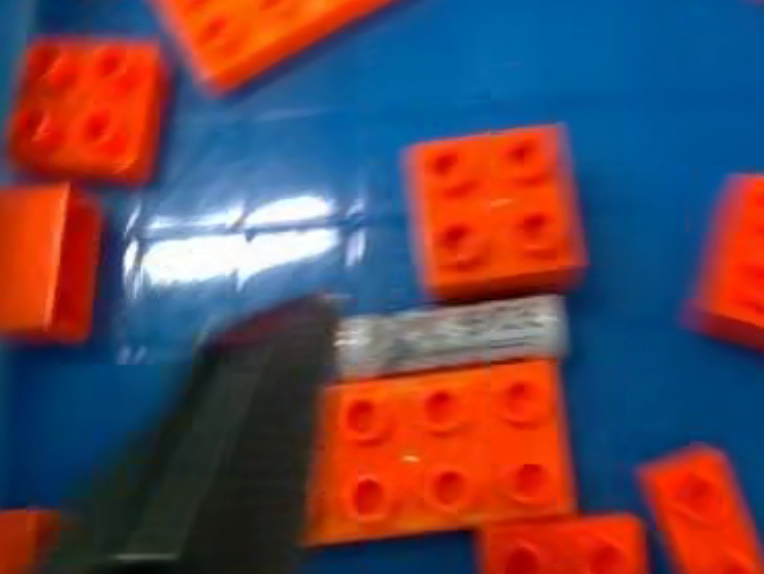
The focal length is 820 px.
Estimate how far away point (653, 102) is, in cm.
18.7
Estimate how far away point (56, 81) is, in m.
0.189
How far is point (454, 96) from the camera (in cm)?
19.0
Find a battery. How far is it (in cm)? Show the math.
Location: (452, 334)
Edge pixels: (447, 307), (453, 365)
Span in pixels = √((453 − 447)² + (365 − 307)²) = 58 px
True span ≈ 1.2 cm
Depth = focal length × true span ÷ span in pixels = 820 × 1.2 ÷ 58 = 17.0 cm
